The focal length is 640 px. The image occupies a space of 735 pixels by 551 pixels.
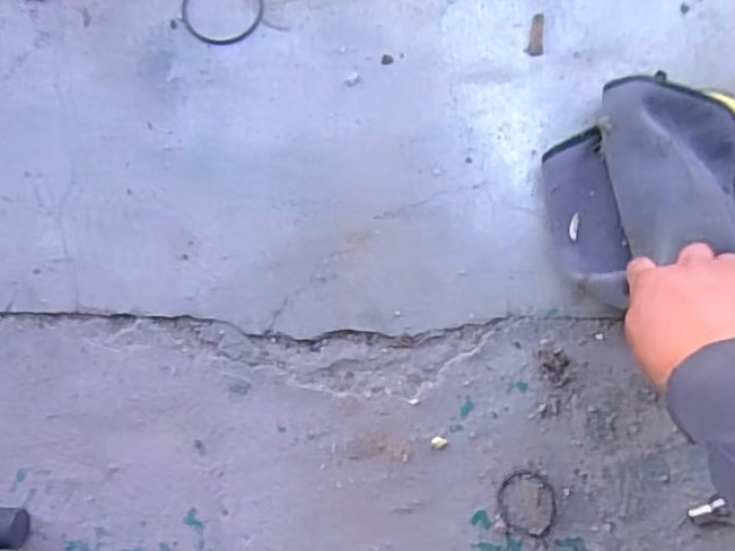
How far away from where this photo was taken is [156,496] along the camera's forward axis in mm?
585

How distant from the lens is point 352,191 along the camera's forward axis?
589 millimetres

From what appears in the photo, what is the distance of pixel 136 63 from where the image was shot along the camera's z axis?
1.997ft

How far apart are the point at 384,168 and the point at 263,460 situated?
0.29 meters

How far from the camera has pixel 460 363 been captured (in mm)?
580

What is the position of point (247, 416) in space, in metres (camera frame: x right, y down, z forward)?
(-0.109, 0.127, 0.583)

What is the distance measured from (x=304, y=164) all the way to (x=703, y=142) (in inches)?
13.83

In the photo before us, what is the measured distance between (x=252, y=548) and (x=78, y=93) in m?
0.46

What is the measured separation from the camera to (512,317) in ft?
1.90

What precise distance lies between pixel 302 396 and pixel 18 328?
0.880ft

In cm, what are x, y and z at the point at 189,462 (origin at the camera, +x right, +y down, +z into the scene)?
(-16.2, 17.0, 58.4)

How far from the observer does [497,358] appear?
1.904 ft

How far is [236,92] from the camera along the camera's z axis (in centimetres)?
60.1

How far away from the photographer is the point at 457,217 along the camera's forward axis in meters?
0.59

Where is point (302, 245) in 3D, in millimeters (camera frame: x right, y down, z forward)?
(-60, -27, 585)

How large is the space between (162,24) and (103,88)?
85 millimetres

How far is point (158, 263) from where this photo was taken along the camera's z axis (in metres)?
0.58

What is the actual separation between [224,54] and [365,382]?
0.34 meters
